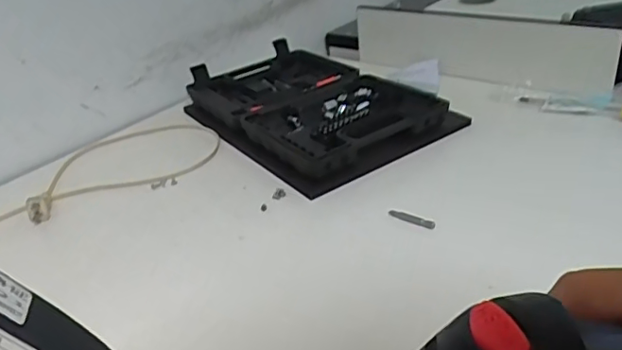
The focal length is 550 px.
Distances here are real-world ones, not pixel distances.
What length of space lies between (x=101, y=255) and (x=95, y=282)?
43 millimetres

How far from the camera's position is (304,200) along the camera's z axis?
22.86 inches

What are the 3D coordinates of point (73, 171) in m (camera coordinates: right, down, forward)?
(-0.301, -0.004, 0.692)

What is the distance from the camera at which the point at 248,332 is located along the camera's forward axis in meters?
0.439

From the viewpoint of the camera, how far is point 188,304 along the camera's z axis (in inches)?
18.26

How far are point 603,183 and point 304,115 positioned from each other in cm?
41.3

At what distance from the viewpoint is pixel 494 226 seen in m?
0.783

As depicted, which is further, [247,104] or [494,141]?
[247,104]

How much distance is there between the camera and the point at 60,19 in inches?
27.00

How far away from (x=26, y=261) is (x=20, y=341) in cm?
39.9

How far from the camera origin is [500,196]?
0.757 metres

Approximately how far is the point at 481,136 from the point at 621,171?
197 millimetres

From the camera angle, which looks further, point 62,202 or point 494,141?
point 494,141

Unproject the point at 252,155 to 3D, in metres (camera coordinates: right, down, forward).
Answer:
(-0.072, -0.024, 0.675)

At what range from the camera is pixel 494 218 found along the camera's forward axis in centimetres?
77.3

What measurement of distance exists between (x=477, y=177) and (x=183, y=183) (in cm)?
38.1

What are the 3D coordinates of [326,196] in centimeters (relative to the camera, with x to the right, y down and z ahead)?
(1.7, 2.3, 58.2)

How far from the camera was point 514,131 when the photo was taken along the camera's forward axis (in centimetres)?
70.8

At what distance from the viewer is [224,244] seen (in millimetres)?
536

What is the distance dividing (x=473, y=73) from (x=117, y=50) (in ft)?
1.684

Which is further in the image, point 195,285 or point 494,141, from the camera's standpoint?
point 494,141

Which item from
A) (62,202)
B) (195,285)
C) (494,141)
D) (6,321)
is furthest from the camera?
(494,141)

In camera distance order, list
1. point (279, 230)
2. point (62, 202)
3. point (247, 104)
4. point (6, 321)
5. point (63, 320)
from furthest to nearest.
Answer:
point (247, 104) → point (62, 202) → point (279, 230) → point (63, 320) → point (6, 321)
